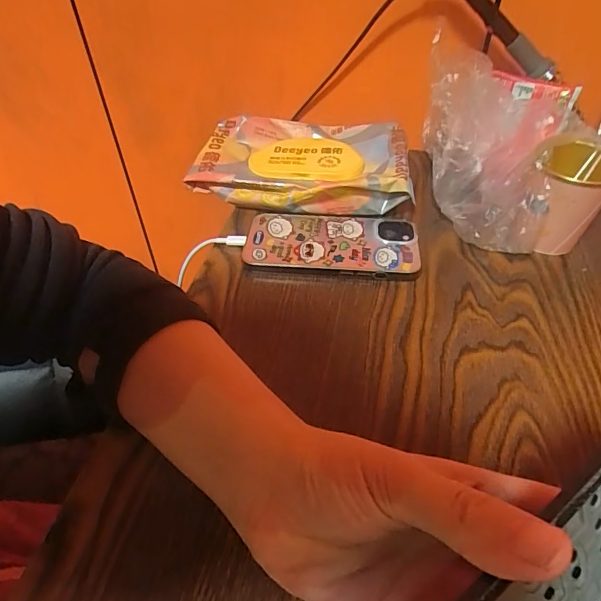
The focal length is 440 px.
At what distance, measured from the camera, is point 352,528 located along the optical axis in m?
0.142

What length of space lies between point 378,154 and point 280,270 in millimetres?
169

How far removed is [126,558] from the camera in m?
0.217

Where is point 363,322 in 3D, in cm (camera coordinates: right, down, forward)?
(4.6, 1.6, 32.5)

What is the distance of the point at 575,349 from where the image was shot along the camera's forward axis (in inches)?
12.09

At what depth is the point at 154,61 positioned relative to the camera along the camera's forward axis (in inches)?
20.85

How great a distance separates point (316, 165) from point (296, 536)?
0.347 metres

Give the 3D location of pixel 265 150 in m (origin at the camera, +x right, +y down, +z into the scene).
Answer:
(-0.036, -0.154, 0.455)

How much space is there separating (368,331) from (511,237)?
150mm

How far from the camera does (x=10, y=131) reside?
2.041ft

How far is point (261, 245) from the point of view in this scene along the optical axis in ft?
1.237

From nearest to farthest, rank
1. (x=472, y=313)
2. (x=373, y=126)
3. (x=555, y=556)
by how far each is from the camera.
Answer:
(x=555, y=556), (x=472, y=313), (x=373, y=126)

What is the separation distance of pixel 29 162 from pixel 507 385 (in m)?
0.698

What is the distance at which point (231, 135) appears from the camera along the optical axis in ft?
1.518

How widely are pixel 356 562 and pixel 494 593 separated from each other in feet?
0.196

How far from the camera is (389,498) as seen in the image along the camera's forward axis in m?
0.134

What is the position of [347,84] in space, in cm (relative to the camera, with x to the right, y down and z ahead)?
(5.2, -23.7, 48.5)

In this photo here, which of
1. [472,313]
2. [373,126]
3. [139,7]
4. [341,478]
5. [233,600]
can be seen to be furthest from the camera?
[139,7]

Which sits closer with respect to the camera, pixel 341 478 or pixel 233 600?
pixel 341 478

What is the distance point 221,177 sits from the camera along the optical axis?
16.47 inches

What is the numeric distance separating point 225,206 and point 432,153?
13.03 inches

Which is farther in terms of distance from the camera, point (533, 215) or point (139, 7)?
point (139, 7)

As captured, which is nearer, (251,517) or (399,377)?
(251,517)
